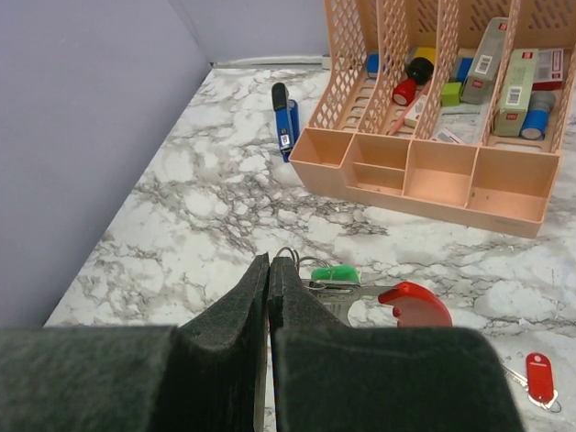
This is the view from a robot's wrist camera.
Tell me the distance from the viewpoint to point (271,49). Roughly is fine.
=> Around 815 millimeters.
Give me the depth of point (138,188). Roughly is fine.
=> Around 766 millimeters.
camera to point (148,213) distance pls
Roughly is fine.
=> Around 717 millimeters.
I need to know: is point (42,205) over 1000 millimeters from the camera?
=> No.
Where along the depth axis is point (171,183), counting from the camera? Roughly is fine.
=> Around 736 millimeters.
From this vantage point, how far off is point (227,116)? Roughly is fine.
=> Around 776 millimeters.
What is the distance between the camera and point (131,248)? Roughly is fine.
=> Around 686 millimeters.
